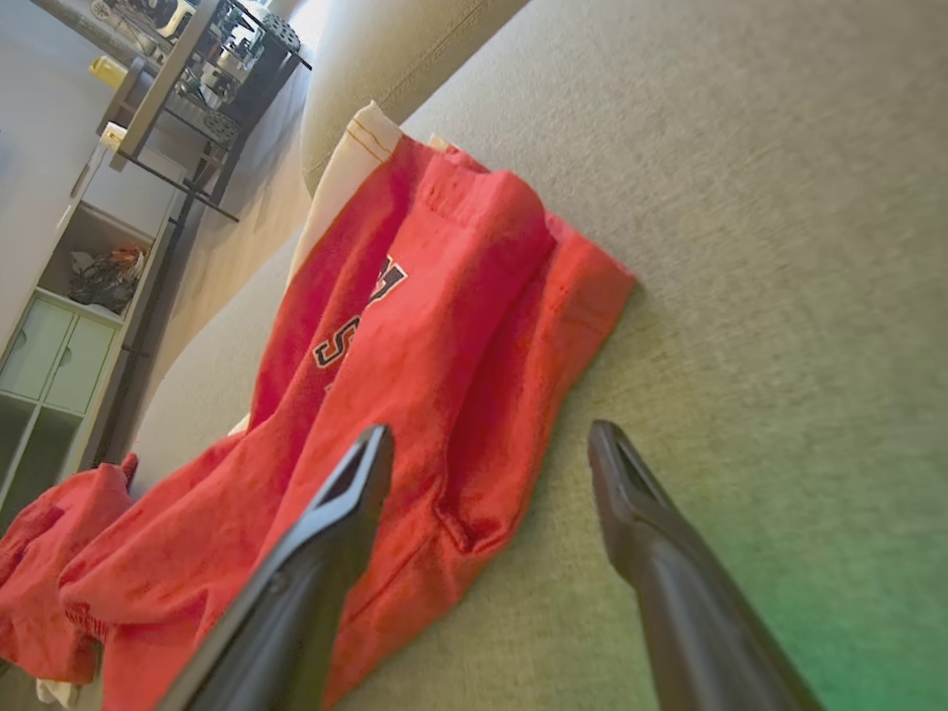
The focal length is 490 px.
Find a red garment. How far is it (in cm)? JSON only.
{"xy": [18, 625], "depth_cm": 32.5}
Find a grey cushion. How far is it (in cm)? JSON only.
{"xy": [829, 161], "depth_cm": 10.9}
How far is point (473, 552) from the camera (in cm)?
12.2
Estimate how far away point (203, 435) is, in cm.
32.4
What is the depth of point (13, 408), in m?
1.75
